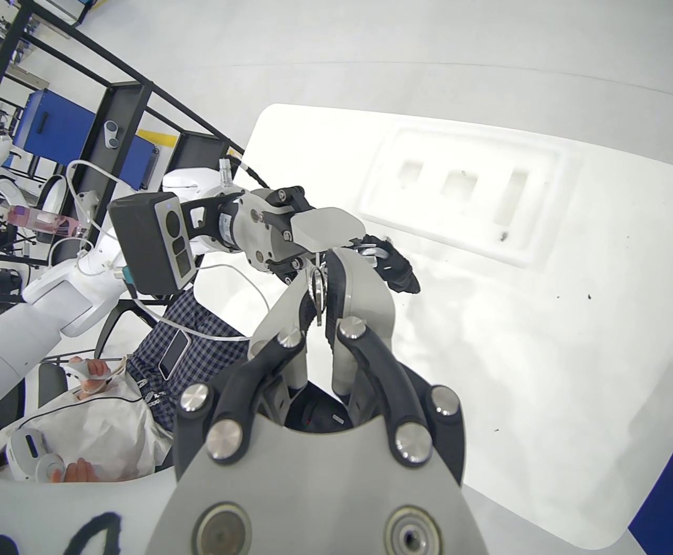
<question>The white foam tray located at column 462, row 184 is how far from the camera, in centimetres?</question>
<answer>43.4 centimetres</answer>
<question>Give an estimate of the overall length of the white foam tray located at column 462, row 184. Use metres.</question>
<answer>0.324 metres</answer>
